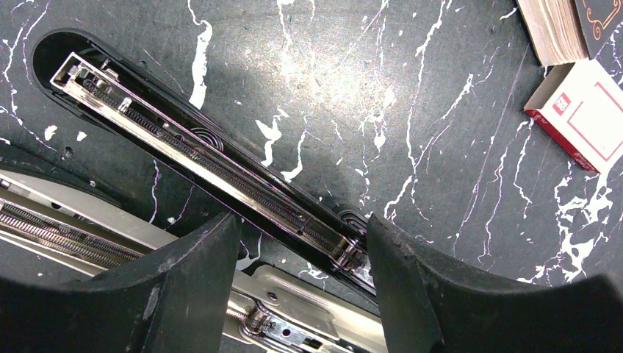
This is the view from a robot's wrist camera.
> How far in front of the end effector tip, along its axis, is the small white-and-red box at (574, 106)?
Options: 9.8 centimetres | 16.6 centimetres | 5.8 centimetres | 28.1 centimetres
5.8 centimetres
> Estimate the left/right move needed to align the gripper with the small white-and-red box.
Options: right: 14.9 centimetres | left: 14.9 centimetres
right: 14.9 centimetres
